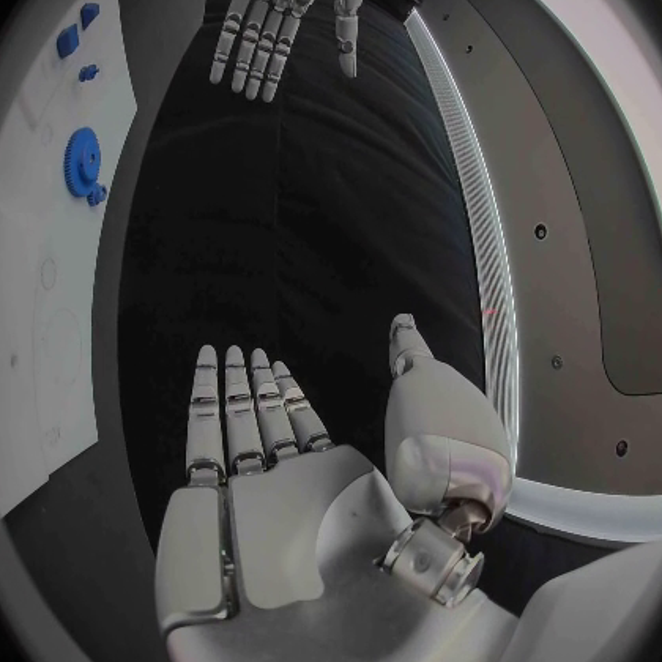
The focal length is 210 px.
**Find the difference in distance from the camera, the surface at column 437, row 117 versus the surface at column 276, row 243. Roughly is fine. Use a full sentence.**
The surface at column 437, row 117 sits deeper in the scene than the surface at column 276, row 243, by 26 inches.

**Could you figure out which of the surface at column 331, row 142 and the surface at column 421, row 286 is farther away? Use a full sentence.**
Of the surface at column 331, row 142 and the surface at column 421, row 286, the more distant from the viewpoint is the surface at column 421, row 286.

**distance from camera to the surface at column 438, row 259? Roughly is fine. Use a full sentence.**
In camera coordinates, the surface at column 438, row 259 has a depth of 41 inches.

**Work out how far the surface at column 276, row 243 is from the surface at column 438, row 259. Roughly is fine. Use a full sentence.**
distance from the surface at column 276, row 243 to the surface at column 438, row 259 is roughly 34 inches

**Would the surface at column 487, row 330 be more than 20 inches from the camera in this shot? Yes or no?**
yes

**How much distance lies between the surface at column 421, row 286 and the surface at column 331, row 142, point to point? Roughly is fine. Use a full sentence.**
A string stretched from the surface at column 421, row 286 to the surface at column 331, row 142 would measure 26 inches.

